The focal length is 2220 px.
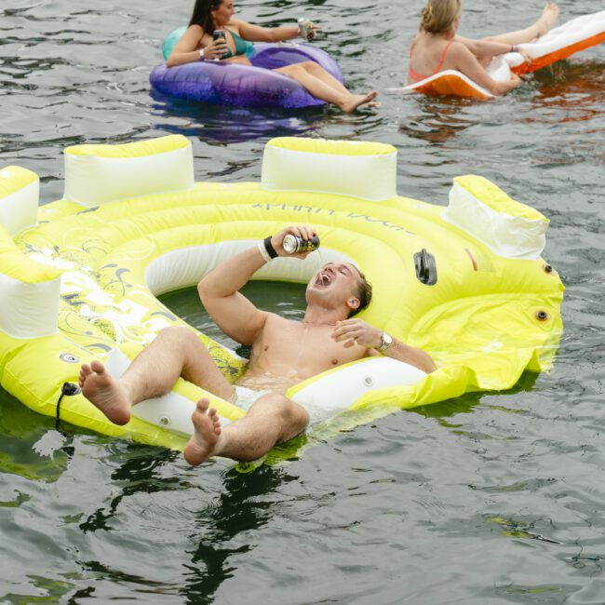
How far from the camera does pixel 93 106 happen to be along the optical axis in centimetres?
1911

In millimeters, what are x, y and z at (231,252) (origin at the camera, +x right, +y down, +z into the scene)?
(-427, -298, 13320)

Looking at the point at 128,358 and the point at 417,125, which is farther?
the point at 417,125

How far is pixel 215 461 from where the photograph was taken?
9.52m

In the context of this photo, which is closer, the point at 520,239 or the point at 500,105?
the point at 520,239

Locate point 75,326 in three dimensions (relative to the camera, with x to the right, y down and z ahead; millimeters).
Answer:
(-1116, 117, 10945)

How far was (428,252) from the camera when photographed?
12.7 meters

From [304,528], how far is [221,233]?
4772mm

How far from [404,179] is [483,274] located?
4.13m

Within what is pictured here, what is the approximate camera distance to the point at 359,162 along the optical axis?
13594 mm

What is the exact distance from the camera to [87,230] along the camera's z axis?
12.8 m

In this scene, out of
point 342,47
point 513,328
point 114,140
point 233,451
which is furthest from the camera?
point 342,47

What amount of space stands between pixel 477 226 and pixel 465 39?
7001mm

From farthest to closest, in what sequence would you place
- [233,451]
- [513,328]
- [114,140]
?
[114,140] → [513,328] → [233,451]

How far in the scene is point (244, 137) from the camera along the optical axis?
1797 centimetres

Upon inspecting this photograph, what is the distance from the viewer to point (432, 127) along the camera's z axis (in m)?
18.5

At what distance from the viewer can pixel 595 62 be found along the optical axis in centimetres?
2150

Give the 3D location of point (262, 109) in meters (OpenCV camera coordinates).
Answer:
(-0.34, -1.62, 18.66)

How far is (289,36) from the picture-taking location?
65.7 ft

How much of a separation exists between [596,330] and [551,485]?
3096 millimetres

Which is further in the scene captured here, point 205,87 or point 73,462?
point 205,87

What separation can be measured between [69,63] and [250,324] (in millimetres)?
10028

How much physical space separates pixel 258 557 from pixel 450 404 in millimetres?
2519
